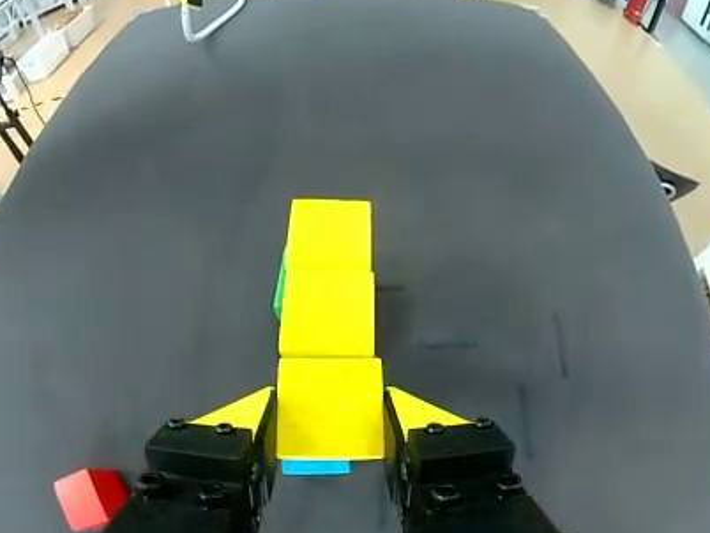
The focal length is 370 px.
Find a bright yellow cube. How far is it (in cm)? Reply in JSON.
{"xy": [329, 230], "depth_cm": 12.4}
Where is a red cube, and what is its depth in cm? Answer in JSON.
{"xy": [90, 495], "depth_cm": 12.7}
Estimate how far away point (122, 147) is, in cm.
28.9
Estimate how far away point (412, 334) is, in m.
0.203
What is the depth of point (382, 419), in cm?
10.0
